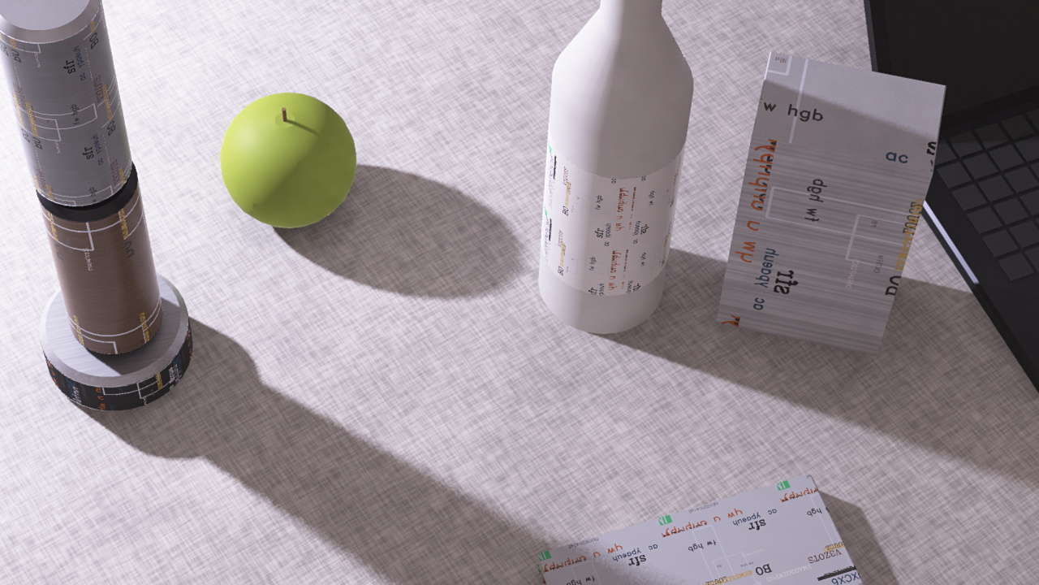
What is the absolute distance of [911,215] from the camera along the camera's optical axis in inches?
45.28

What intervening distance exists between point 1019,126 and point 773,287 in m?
0.234

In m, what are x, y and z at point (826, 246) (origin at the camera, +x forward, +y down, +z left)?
(1.189, -0.026, -0.172)

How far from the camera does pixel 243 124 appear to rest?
1.260 meters

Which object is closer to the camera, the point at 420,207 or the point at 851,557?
the point at 851,557

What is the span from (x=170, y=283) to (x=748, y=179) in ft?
1.125

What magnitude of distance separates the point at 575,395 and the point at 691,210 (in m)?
0.156

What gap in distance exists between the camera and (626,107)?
3.625 ft

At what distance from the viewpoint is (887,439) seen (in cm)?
123.0

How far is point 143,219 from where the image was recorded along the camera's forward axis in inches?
44.72

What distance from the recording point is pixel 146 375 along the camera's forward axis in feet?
3.943

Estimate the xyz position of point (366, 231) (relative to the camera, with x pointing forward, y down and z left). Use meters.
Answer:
(1.304, -0.037, 0.094)

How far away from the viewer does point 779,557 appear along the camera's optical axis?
1.168m

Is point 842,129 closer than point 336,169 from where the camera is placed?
Yes

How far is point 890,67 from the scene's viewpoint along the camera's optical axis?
1.320 meters

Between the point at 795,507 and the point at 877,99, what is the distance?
0.758 ft

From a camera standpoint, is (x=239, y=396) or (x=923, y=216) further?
(x=923, y=216)

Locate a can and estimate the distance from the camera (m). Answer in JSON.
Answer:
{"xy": [105, 270], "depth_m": 1.134}
